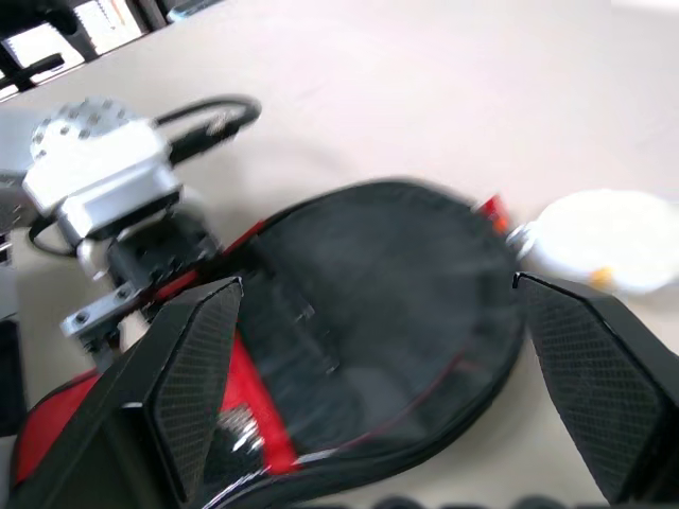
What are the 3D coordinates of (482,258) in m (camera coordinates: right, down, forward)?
(0.081, 0.002, 0.228)

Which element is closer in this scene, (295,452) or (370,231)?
(295,452)

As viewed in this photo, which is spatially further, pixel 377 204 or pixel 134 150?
pixel 377 204

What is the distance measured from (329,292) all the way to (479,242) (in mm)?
88

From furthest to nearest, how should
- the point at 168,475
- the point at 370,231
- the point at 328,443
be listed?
the point at 370,231
the point at 328,443
the point at 168,475

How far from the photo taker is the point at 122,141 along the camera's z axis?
0.193 metres

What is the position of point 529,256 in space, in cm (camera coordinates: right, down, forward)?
(11.8, 0.1, 25.2)

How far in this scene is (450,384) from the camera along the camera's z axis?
0.626 ft

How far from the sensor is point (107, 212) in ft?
0.614

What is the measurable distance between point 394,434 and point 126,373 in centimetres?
14.6

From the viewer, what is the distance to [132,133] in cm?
19.6

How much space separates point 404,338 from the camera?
0.687ft

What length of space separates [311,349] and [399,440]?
60 mm

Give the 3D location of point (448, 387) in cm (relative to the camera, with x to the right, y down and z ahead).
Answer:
(5.2, 6.1, 19.0)

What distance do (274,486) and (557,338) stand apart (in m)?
0.147

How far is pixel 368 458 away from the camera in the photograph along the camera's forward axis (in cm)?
18.0

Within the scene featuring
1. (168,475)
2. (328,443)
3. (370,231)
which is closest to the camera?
(168,475)

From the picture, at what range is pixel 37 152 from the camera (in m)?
0.191

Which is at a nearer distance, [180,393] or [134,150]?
[180,393]

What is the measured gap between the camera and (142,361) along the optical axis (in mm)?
65

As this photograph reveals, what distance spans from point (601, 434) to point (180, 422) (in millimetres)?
71

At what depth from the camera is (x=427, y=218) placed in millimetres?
253

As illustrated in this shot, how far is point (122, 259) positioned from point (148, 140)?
0.057m
